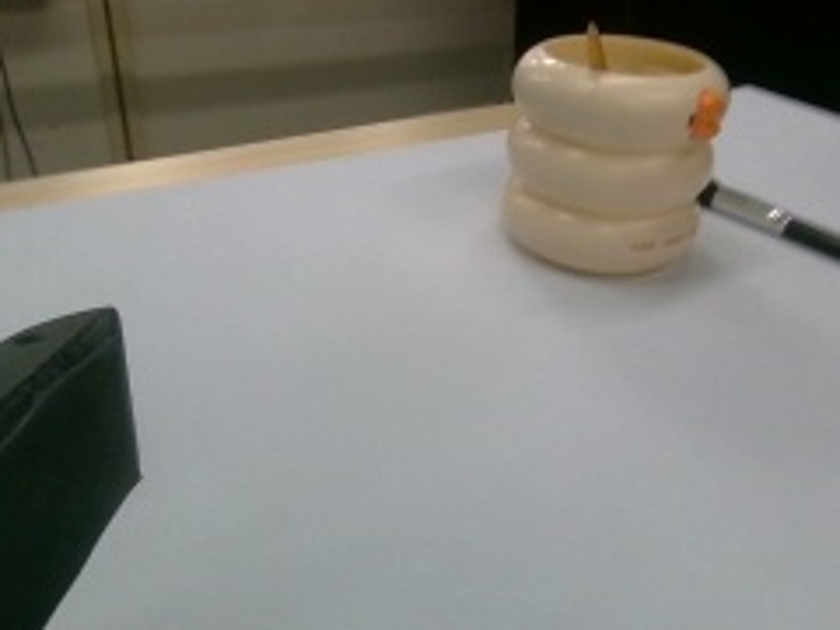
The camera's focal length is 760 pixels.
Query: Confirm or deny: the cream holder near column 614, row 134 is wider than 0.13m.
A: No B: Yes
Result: A
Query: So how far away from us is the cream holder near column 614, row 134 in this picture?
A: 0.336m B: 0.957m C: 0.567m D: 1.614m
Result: A
